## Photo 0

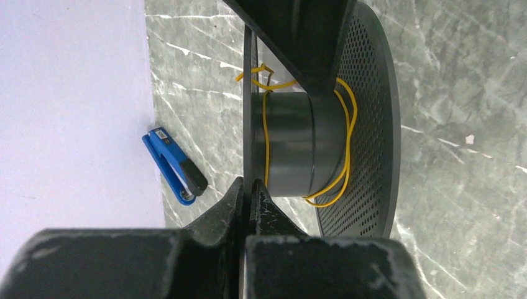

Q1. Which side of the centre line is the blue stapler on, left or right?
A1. left

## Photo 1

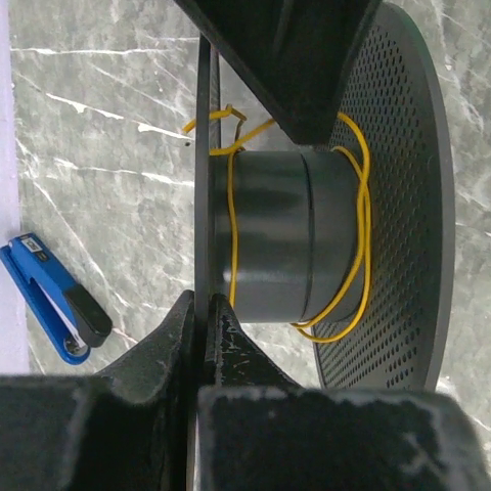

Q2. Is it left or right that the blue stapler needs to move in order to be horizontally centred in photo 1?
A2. right

